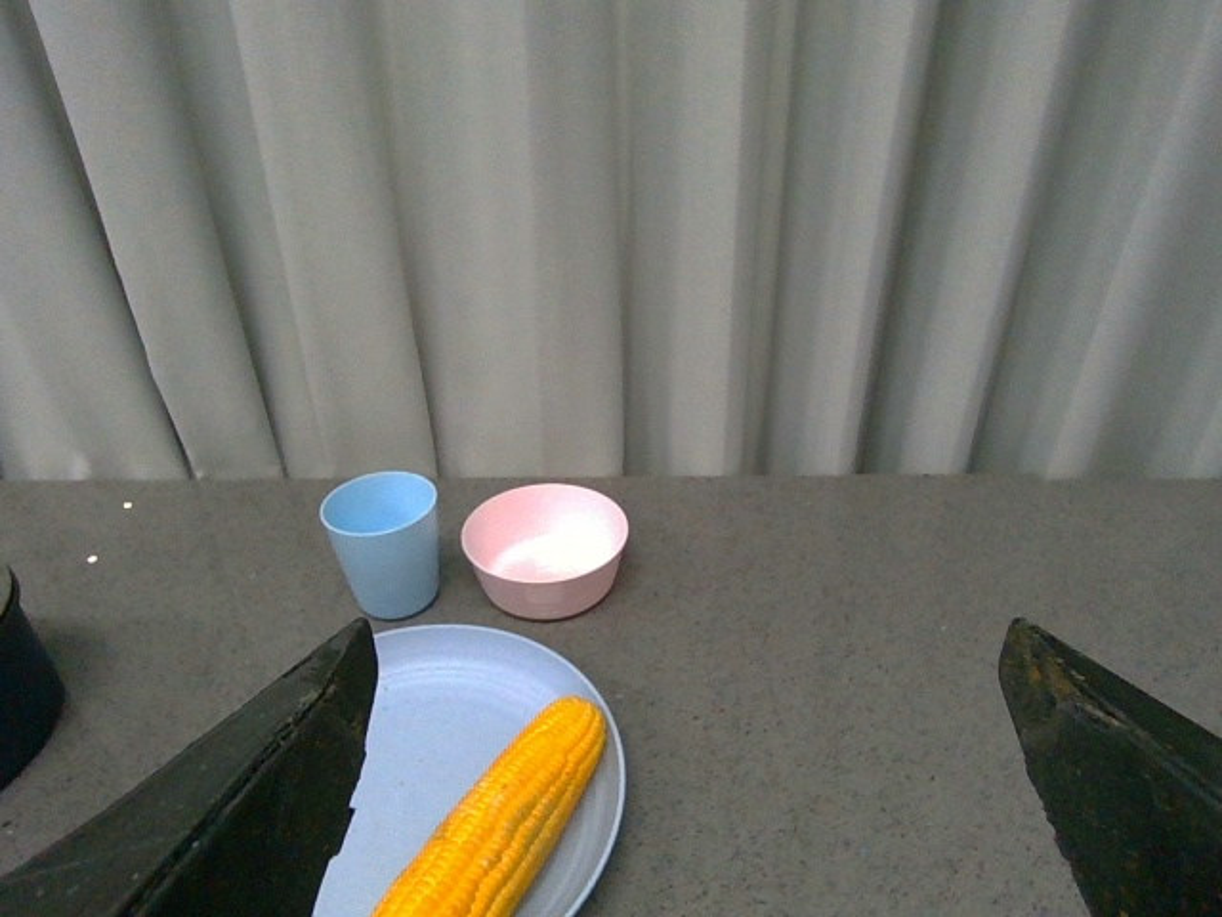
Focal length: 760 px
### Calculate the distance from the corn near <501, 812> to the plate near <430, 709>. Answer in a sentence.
The direct distance between the corn near <501, 812> and the plate near <430, 709> works out to 12.6cm.

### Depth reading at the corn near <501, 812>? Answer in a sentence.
In camera coordinates, the corn near <501, 812> has a depth of 34.8cm.

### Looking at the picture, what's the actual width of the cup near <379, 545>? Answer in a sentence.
The physical width of the cup near <379, 545> comes out to 6.9cm.

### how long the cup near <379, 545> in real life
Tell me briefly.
The longest side of the cup near <379, 545> is approximately 10.6cm.

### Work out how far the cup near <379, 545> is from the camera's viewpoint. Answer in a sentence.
The estimated depth of the cup near <379, 545> from the camera is 50.0cm.

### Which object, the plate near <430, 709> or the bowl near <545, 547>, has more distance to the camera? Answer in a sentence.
Of the plate near <430, 709> and the bowl near <545, 547>, the more remote from the camera is the bowl.

